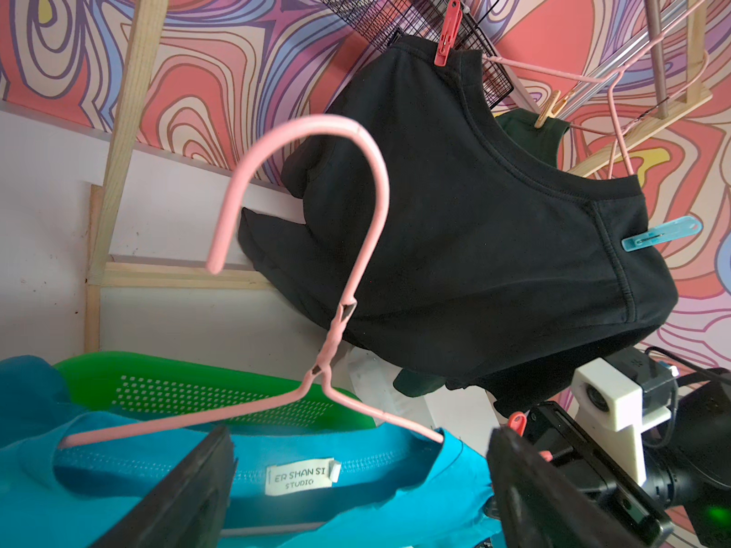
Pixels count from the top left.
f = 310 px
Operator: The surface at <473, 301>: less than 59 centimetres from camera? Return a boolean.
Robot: True
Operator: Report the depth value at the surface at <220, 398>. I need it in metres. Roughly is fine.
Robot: 0.34 metres or so.
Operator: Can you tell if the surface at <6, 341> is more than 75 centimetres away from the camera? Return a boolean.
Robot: False
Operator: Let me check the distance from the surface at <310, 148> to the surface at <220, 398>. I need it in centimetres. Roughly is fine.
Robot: Roughly 33 centimetres.
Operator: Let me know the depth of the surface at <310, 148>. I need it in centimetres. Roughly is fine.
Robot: Looks like 45 centimetres.
